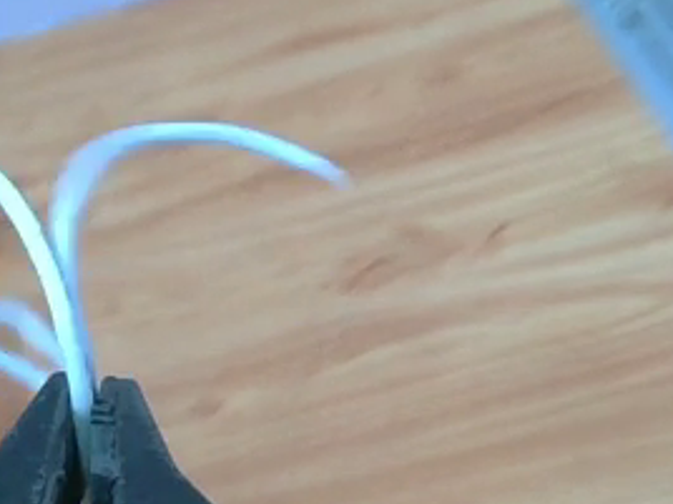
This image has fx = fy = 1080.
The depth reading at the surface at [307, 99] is 64.7 cm.
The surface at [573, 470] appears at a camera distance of 47.9 cm.
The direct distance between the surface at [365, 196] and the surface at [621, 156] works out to 13.1 cm.
